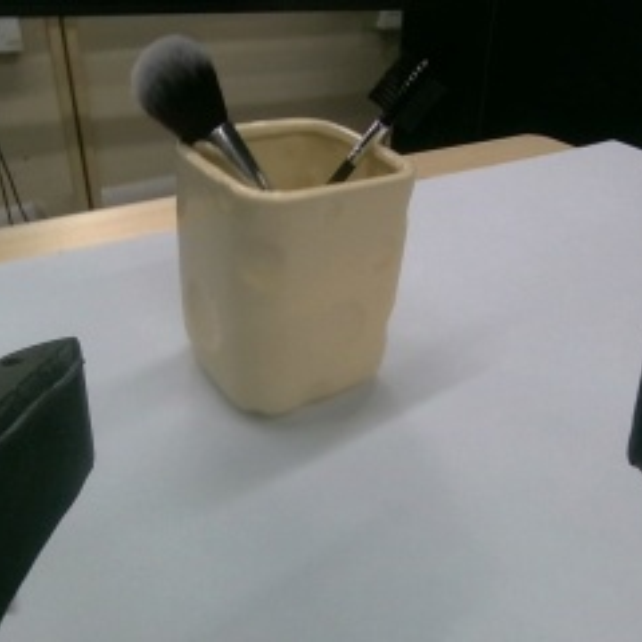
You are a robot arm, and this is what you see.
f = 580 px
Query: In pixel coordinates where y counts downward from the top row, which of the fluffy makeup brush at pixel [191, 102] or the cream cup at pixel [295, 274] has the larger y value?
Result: the cream cup
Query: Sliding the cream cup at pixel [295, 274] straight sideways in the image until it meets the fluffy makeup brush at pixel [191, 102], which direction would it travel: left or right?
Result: left
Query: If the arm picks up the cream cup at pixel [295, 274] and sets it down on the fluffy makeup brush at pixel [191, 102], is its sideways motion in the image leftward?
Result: yes
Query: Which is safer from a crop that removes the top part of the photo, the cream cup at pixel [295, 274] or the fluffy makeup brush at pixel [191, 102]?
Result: the cream cup
